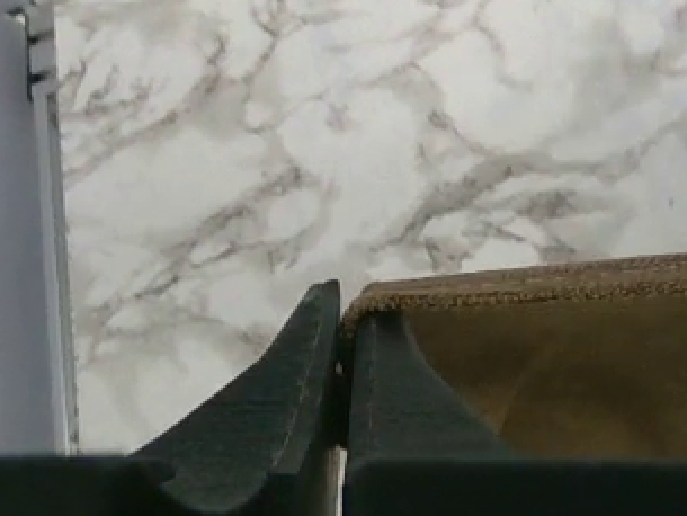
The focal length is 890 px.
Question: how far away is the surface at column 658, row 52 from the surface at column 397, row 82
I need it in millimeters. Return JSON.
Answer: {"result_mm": 143}

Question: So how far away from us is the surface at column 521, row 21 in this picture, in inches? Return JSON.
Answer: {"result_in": 18.6}

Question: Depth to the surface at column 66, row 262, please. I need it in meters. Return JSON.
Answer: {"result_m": 0.568}

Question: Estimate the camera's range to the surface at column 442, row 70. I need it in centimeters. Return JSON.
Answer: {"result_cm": 48.7}

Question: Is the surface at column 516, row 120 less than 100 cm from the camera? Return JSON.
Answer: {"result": true}

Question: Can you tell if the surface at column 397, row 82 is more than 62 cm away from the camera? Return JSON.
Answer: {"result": false}

